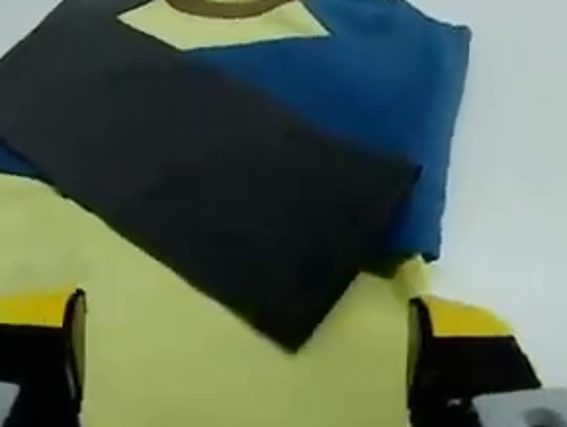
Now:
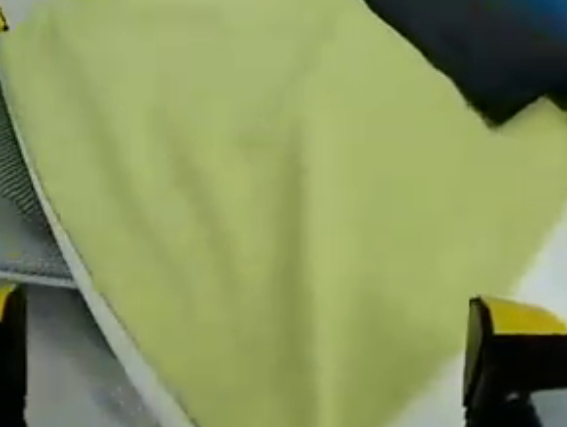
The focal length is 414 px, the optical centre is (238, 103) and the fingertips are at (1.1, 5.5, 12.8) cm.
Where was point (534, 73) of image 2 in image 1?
[337, 243]
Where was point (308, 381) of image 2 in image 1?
out of view
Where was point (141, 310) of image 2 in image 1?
out of view
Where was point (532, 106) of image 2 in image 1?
[344, 297]
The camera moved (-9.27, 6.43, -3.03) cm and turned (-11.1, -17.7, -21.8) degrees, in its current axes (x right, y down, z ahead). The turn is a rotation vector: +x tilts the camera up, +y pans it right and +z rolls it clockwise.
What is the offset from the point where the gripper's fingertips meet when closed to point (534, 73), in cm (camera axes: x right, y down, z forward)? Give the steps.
Match in image 1: (337, 243)
Lens distortion: too large to triangulate
Estimated depth: about 17.9 cm
Right of the camera: about 15.8 cm
Down from the camera: about -1.6 cm
From the fingertips = (right, down, depth) - fingertips = (15.8, -1.6, 17.9) - (1.1, 5.5, 12.8) = (14.7, -7.1, 5.1) cm
Would the fingertips close on that exact spot? no
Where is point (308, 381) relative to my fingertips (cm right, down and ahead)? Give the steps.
Match in image 1: out of view, so can't triangulate
Estimated depth: about 12.9 cm
Right of the camera: about 2.6 cm
Down from the camera: about 10.5 cm
From the fingertips = (right, down, depth) - fingertips = (2.6, 10.5, 12.9) - (1.1, 5.5, 12.8) = (1.5, 5.0, 0.1) cm
Would the fingertips close on that exact spot? no
